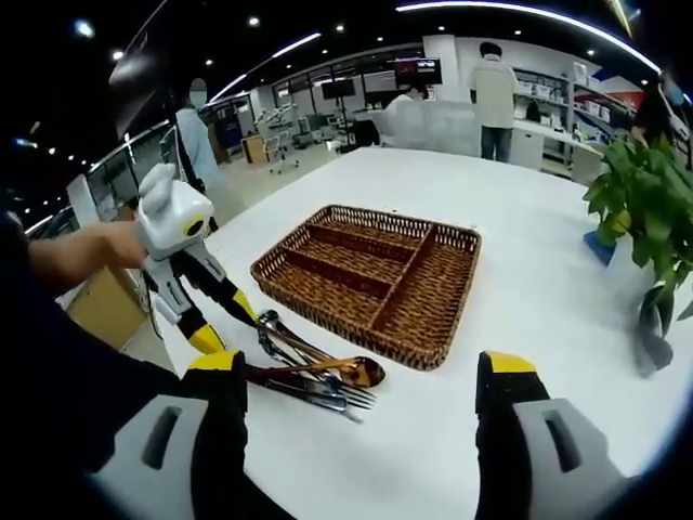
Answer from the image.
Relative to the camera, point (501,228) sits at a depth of 44.9 centimetres.
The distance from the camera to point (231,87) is 416.5 centimetres.
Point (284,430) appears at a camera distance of 20.8 centimetres.
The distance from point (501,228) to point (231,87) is 683.5 centimetres.
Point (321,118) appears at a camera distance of 505.0 centimetres.
